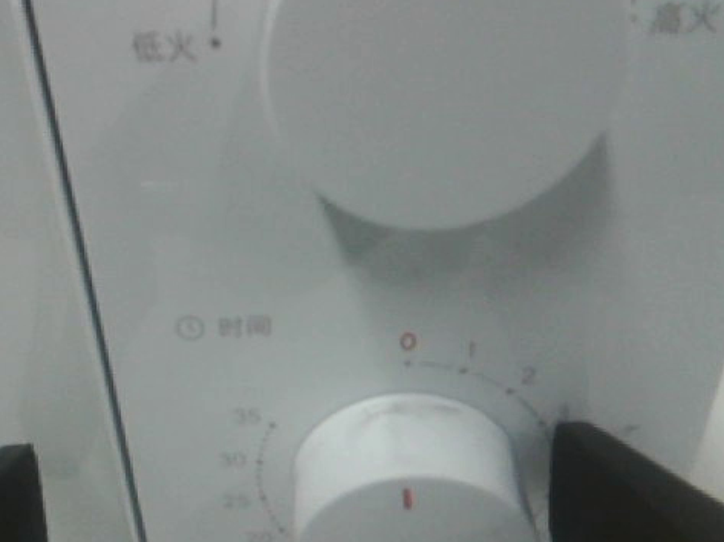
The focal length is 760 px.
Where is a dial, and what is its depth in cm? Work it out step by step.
Position in the image: (438, 80)
Opposite edges: (264, 87), (619, 87)
Apparent size = 619 − 264 = 355 px
True size ≈ 3.6 cm
Distance from the camera = focal length × true size / apparent size = 760 × 3.6 / 355 = 7.7 cm
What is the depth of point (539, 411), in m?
0.119
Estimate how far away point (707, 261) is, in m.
0.106
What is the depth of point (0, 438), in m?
0.127
